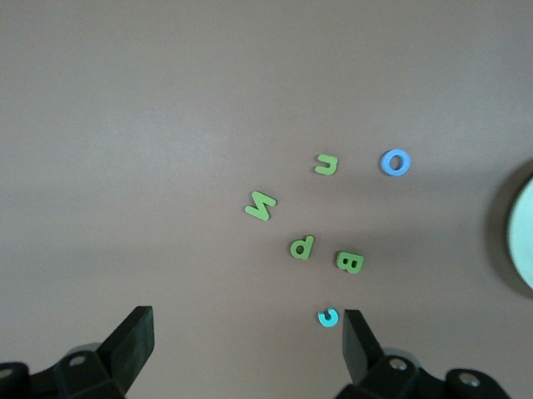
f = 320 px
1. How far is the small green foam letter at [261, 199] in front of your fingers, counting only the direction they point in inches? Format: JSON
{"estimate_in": 9.6}
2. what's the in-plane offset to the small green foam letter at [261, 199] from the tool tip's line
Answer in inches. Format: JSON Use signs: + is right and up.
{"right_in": 0.0, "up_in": 1.8}
